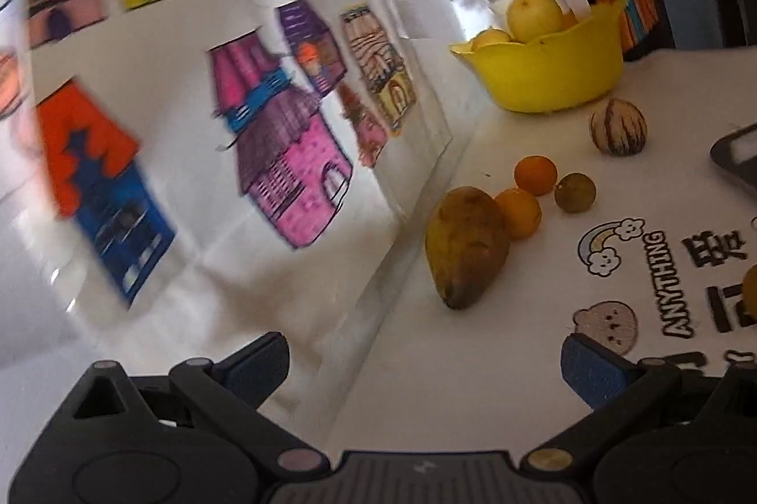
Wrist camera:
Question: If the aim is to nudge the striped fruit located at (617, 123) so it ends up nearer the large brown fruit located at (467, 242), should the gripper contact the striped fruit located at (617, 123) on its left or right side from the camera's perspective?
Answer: Right

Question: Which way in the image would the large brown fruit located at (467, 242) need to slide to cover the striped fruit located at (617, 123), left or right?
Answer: Right

